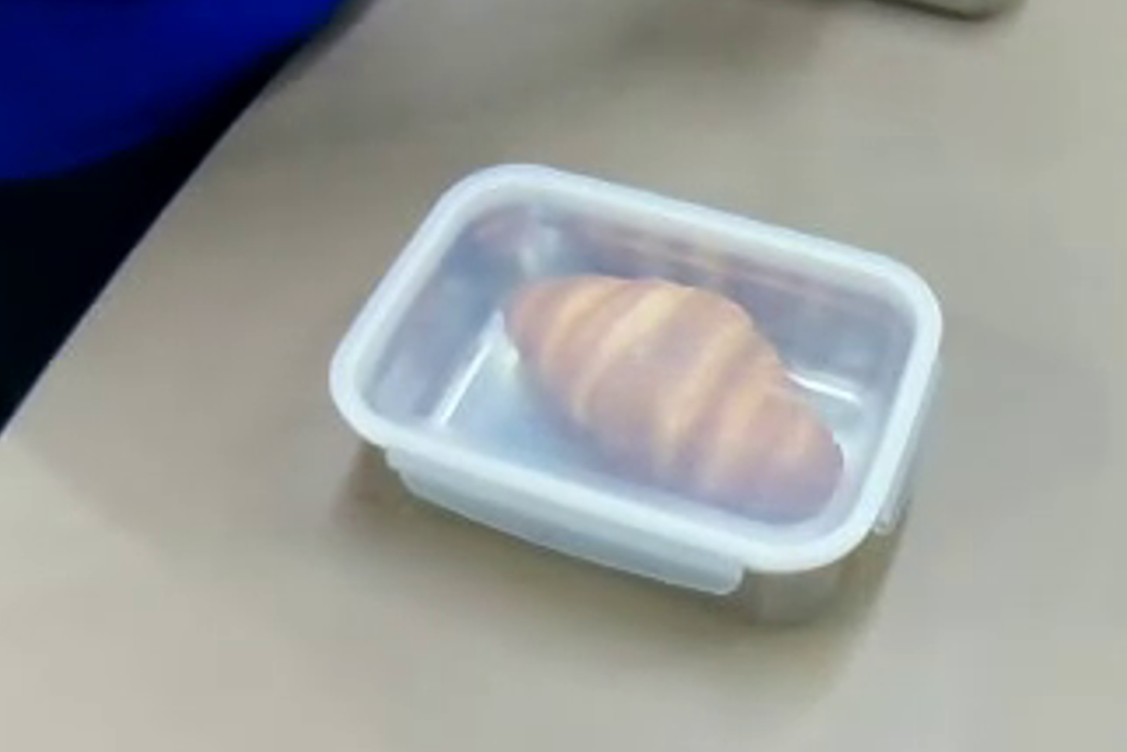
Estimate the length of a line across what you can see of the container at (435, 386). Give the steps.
Real size ~ 19.6 cm
Opposite edges: (374, 291), (913, 468)
Size in the image = sqrt((913 - 374)**2 + (468 - 291)**2) = 567 px
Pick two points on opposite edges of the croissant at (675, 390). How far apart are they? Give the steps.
Real size ~ 7.3 cm
Opposite edges: (609, 462), (748, 314)
Size in the image = sqrt((748 - 609)**2 + (462 - 314)**2) = 203 px
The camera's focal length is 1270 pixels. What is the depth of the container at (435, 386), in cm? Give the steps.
Depth = focal length * real size / size in the image = 1270 * 19.6 / 567 = 43.9 cm
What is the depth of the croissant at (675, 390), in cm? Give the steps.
Depth = focal length * real size / size in the image = 1270 * 7.3 / 203 = 45.7 cm
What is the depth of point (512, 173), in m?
0.471
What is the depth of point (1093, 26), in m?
0.624
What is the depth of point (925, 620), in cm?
43.6
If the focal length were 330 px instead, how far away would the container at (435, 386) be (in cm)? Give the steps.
Depth = focal length * real size / size in the image = 330 * 19.6 / 567 = 11.4 cm
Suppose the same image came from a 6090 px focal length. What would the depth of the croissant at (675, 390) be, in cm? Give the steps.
Depth = focal length * real size / size in the image = 6090 * 7.3 / 203 = 219.0 cm
